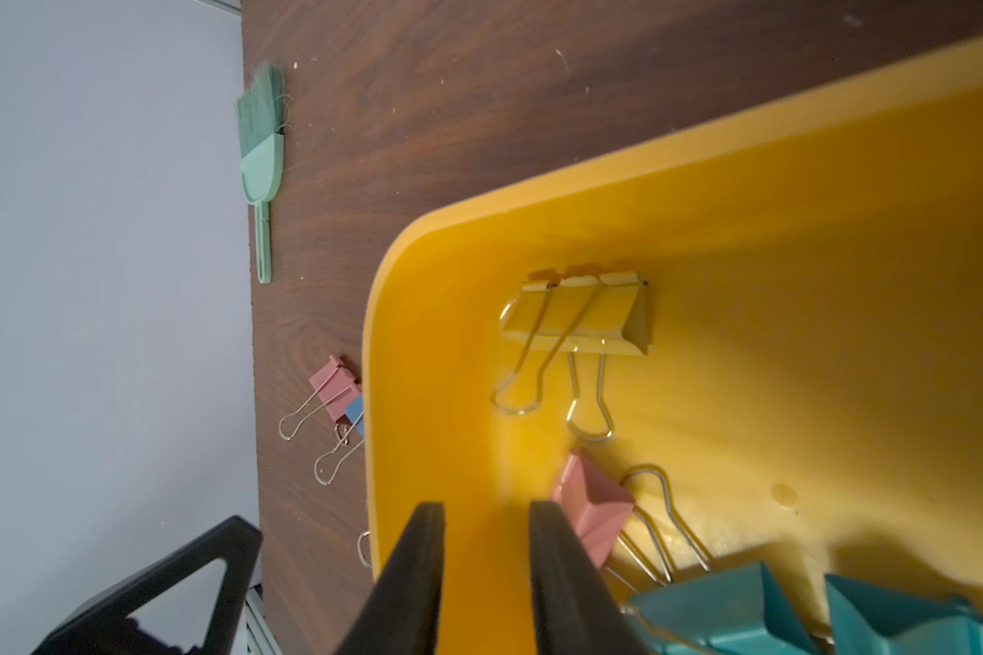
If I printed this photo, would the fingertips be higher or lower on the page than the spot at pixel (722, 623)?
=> higher
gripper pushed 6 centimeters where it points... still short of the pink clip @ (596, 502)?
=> no
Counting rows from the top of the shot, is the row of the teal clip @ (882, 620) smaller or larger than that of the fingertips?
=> larger
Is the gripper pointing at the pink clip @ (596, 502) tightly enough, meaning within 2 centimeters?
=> no
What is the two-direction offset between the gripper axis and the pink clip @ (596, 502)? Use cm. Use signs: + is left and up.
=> -4.2, -3.1
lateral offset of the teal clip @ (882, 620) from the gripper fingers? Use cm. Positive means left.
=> -9.2
